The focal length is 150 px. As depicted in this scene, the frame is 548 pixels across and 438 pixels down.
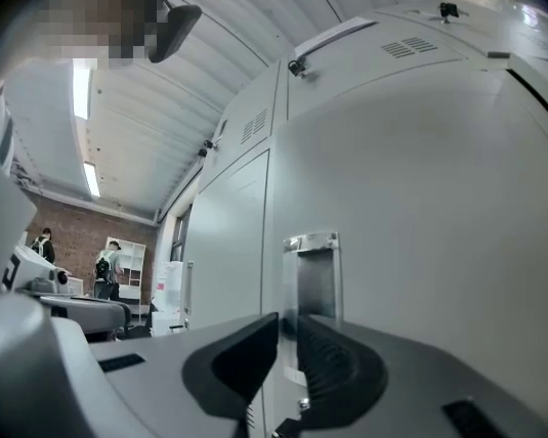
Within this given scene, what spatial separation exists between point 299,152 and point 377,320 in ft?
0.570

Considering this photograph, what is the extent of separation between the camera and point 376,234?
0.102m

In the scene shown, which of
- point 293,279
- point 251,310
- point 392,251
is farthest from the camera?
point 251,310

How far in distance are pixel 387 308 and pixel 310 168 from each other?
0.140 meters

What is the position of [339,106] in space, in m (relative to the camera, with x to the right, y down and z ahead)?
(0.071, -0.131, 0.149)

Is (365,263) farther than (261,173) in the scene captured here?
No

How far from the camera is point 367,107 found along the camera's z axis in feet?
0.431

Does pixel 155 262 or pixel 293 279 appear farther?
pixel 155 262

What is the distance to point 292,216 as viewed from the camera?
146 mm

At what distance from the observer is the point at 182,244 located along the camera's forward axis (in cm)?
281.4

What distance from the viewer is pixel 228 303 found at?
17.6 cm

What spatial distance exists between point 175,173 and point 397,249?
3.081 metres

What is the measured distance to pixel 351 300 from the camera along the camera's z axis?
99 mm

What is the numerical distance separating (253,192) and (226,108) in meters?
0.536

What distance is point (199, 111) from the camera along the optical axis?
4.965 feet

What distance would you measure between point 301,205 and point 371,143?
88mm

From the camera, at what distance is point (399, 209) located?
0.322 ft

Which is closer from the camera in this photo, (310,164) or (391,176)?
(391,176)

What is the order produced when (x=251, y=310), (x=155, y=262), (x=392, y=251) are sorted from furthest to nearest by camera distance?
(x=155, y=262), (x=251, y=310), (x=392, y=251)

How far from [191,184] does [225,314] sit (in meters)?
2.628

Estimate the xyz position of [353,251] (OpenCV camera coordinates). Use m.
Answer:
(0.062, 0.024, 0.108)

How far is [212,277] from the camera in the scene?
220 millimetres

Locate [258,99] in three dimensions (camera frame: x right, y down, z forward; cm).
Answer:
(-4.2, -29.0, 33.2)
